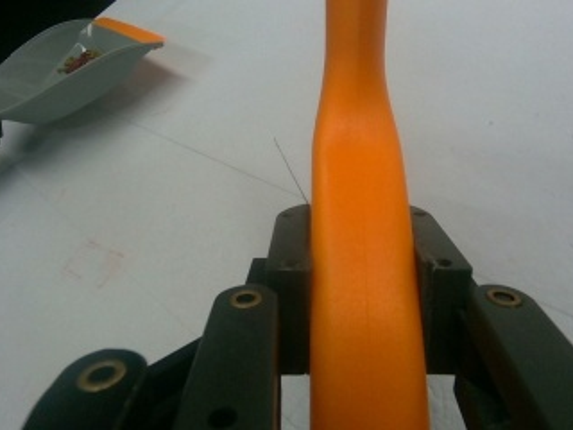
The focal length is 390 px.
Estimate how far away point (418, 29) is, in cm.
27.5
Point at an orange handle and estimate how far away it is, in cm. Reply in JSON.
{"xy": [367, 357], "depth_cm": 7.2}
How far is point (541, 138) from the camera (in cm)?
19.3
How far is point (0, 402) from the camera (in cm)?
21.3
